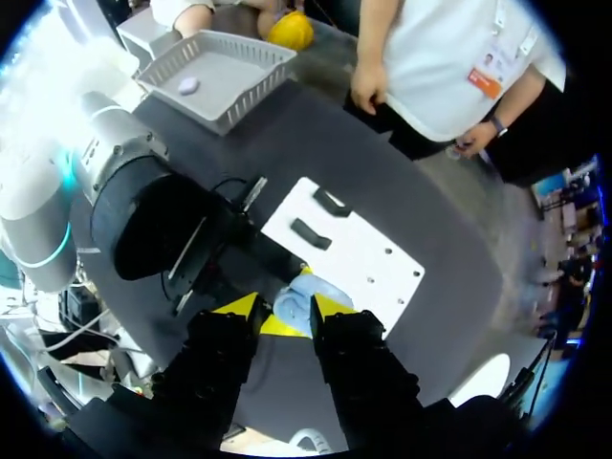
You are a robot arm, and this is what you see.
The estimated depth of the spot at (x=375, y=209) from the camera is 0.34 m.
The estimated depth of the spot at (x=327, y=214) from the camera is 0.33 m.
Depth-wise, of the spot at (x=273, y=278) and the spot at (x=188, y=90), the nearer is the spot at (x=273, y=278).
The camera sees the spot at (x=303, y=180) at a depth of 0.34 m.
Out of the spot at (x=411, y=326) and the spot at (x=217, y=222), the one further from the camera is the spot at (x=411, y=326).
